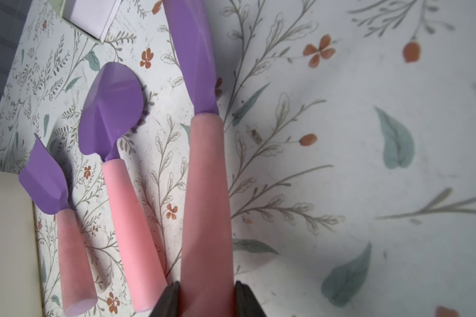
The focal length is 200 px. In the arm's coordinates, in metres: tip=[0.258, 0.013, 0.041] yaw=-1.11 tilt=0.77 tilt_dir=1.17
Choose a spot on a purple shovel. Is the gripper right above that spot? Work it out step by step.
Purple shovel: pixel (42, 180)
Going straight down, the gripper lands at: (210, 295)
Error right in the picture ≈ -0.263 m
Error up in the picture ≈ 0.061 m
Picture right, in the arm's axes = (cos(yaw), sin(yaw)) = (cos(-1.11), sin(-1.11)) = (0.445, -0.896)
Picture up, in the arm's axes = (-sin(yaw), cos(yaw)) = (0.896, 0.445)
Move = error right × picture right + error up × picture up = -0.263 × (0.445, -0.896) + 0.061 × (0.896, 0.445) = (-0.062, 0.263) m
Target = tip + move = (0.258, 0.013) + (-0.062, 0.263) = (0.196, 0.276) m
Length of the move = √((-0.062)² + 0.263²) = 0.270 m
Lined up (within 0.02 m)? 0.270 ≥ 0.02, so no
